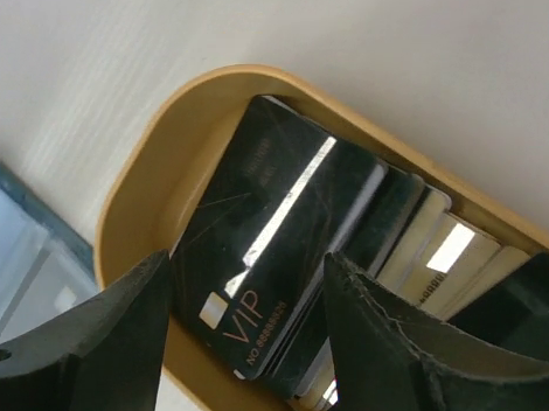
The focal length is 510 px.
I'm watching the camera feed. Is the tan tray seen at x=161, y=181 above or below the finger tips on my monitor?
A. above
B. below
A. above

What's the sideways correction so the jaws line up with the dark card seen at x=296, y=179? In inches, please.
0.7 inches right

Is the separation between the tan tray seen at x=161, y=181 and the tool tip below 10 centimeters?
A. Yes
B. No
A. Yes

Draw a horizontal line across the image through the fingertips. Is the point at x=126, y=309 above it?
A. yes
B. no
B. no

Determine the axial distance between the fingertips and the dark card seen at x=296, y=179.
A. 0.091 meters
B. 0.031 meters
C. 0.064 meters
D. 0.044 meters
B. 0.031 meters

